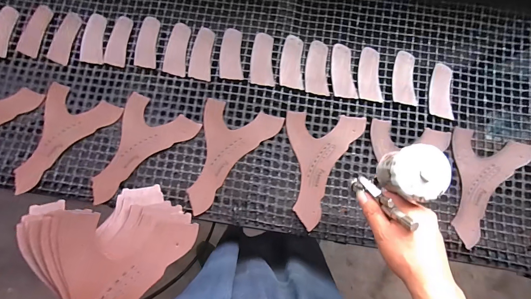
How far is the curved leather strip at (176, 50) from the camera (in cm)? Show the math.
Edge pixels: (180, 22), (173, 75)
True size ~ 11.3 cm
Apparent size = sqrt((180 - 173)**2 + (75 - 22)**2) = 53 px
Focal length ~ 280 px
Distance from the camera = focal length * true size / apparent size = 280 * 11.3 / 53 = 59.7 cm
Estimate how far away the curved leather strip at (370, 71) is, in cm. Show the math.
Edge pixels: (366, 47), (371, 101)
True size ~ 11.3 cm
Apparent size = sqrt((371 - 366)**2 + (101 - 47)**2) = 54 px
Distance from the camera = focal length * true size / apparent size = 280 * 11.3 / 54 = 58.6 cm
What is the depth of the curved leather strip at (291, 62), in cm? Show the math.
Edge pixels: (291, 34), (291, 88)
True size ~ 11.0 cm
Apparent size = 88 - 34 = 54 px
Distance from the camera = focal length * true size / apparent size = 280 * 11.0 / 54 = 57.0 cm
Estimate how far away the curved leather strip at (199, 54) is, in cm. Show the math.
Edge pixels: (204, 27), (198, 79)
True size ~ 11.1 cm
Apparent size = sqrt((204 - 198)**2 + (79 - 27)**2) = 52 px
Distance from the camera = focal length * true size / apparent size = 280 * 11.1 / 52 = 59.8 cm
